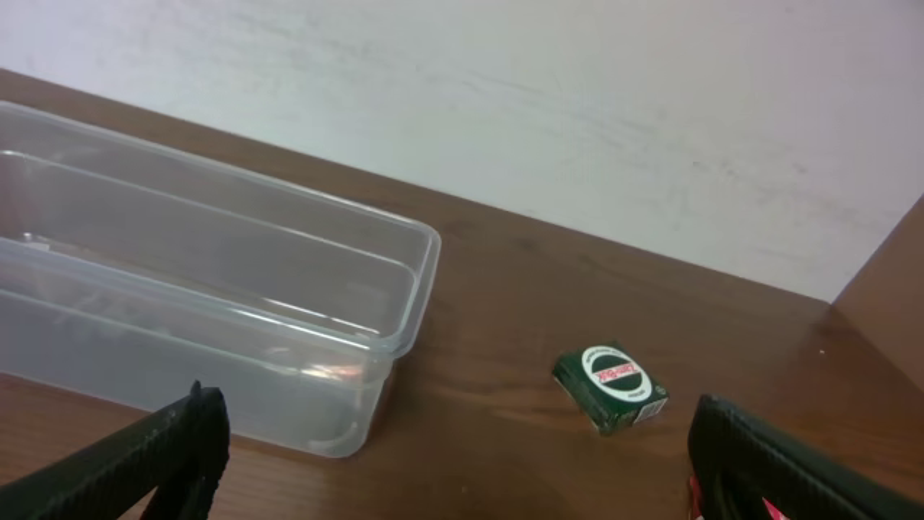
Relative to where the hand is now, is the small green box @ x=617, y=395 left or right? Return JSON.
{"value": "right"}

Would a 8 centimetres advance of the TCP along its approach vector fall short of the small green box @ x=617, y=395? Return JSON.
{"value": true}

